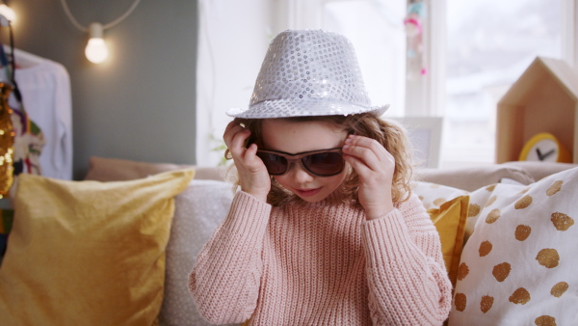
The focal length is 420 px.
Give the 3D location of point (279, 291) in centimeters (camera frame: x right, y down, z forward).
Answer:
(-2, 28, 91)

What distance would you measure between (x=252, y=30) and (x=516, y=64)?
54.7 inches

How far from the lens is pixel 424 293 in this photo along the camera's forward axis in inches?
29.8

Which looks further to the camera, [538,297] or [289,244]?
[289,244]

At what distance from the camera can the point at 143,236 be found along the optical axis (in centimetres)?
131

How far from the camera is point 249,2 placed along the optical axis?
234 centimetres

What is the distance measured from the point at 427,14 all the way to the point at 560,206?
63.6 inches

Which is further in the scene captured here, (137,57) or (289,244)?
(137,57)

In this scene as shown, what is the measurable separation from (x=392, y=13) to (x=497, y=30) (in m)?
0.54

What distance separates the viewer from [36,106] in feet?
6.70

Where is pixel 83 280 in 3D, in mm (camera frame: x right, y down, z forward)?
(-623, 354, 1279)

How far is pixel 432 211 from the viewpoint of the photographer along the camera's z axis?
3.43 feet

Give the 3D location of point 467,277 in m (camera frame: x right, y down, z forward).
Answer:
(0.37, 0.23, 0.87)

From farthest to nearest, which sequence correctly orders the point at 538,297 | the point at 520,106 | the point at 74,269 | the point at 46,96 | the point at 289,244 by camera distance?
the point at 46,96 > the point at 520,106 > the point at 74,269 > the point at 289,244 > the point at 538,297

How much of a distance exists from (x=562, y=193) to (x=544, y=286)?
175 millimetres

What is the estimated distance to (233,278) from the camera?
0.83 meters

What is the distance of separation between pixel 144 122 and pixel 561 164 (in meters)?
1.82

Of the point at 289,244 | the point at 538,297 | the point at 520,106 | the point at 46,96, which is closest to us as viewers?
the point at 538,297

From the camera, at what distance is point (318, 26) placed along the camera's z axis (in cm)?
246

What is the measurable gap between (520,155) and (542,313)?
104 cm

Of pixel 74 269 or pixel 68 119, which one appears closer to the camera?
pixel 74 269

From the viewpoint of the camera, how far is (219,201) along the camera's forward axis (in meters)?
1.38

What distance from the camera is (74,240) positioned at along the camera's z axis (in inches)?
51.6
